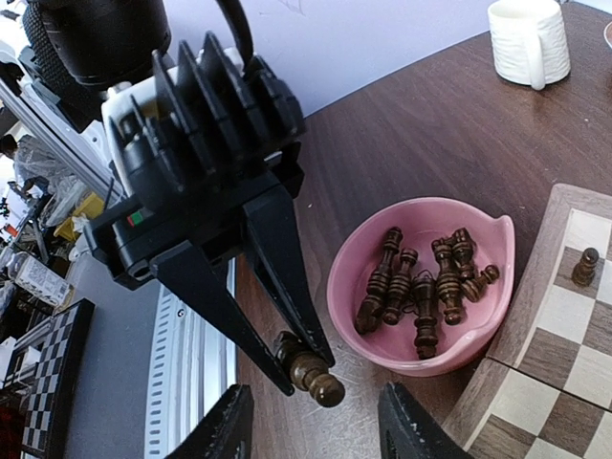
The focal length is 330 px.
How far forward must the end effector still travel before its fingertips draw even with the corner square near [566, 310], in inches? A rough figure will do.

roughly 2 in

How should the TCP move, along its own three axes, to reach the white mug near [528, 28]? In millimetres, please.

right by 227 mm / up by 182 mm / forward by 245 mm

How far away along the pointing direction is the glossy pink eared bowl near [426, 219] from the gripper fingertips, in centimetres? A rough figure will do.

roughly 16 cm

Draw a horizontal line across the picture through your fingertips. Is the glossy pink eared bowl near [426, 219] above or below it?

above

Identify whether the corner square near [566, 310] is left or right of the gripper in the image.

right

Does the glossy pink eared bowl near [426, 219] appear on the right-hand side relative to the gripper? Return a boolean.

true

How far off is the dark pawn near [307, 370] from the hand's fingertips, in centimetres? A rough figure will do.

roughly 3 cm

